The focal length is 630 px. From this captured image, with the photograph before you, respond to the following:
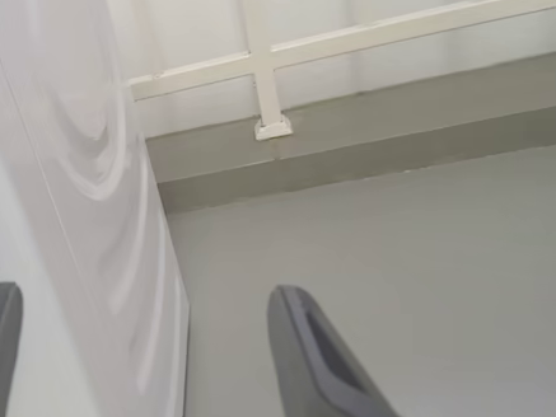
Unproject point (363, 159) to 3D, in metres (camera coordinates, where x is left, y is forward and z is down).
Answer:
(-0.150, 1.260, -0.092)

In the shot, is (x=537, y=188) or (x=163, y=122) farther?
(x=163, y=122)

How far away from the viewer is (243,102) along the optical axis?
1420 millimetres

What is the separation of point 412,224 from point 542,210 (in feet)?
0.616

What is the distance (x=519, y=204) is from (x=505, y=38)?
49.4cm

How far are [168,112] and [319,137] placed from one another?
355 millimetres

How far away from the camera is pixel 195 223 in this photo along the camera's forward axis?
4.036 feet

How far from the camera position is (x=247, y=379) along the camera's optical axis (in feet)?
2.664

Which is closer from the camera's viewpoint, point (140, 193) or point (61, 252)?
point (61, 252)

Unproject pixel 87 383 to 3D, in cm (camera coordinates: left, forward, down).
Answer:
(13.9, 43.3, 12.8)

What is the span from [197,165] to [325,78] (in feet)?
1.196

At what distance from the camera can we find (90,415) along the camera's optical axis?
1.466 ft

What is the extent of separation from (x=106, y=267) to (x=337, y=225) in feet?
2.169

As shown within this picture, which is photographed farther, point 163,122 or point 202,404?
point 163,122

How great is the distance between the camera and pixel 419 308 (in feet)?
2.976

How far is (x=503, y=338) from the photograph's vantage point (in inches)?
32.77

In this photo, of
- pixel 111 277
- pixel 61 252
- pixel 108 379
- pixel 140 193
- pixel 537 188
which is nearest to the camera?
pixel 61 252

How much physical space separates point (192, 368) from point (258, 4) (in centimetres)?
75.3

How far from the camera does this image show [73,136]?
50.1 centimetres

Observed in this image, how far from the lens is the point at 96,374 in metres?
0.449

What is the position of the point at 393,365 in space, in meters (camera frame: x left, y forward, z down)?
(-0.136, 0.809, 0.194)

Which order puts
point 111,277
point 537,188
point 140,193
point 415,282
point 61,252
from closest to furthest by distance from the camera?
point 61,252, point 111,277, point 140,193, point 415,282, point 537,188

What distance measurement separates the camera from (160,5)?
1307 millimetres
